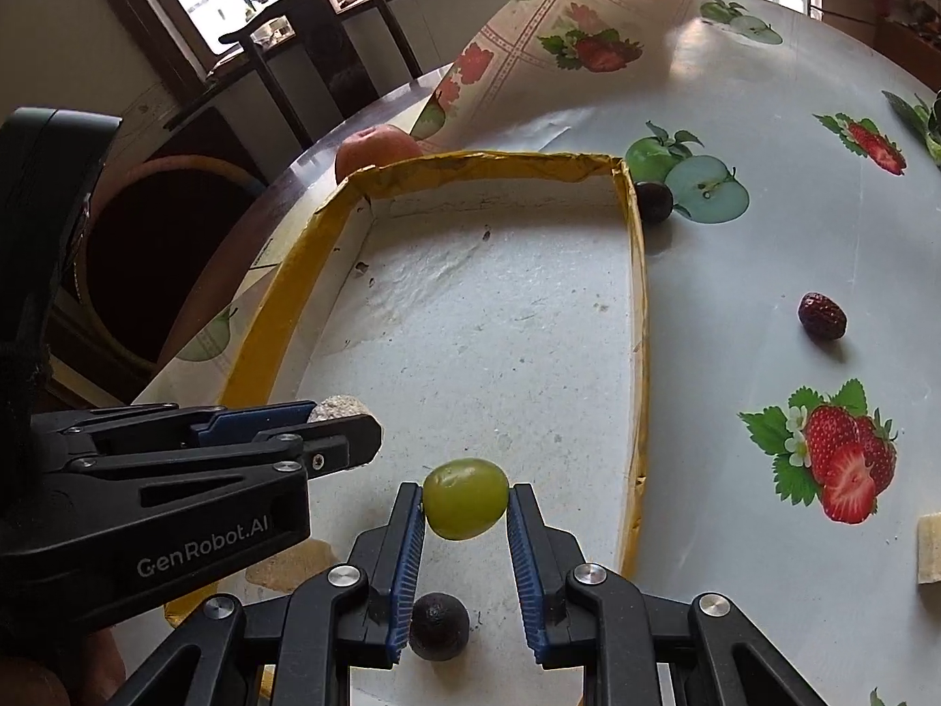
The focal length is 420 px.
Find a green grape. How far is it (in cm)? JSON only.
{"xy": [464, 495], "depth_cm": 11.5}
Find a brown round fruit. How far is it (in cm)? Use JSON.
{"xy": [820, 316], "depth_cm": 15.0}
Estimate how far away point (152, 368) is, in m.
1.299
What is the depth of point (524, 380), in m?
0.197
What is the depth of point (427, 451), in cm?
19.5
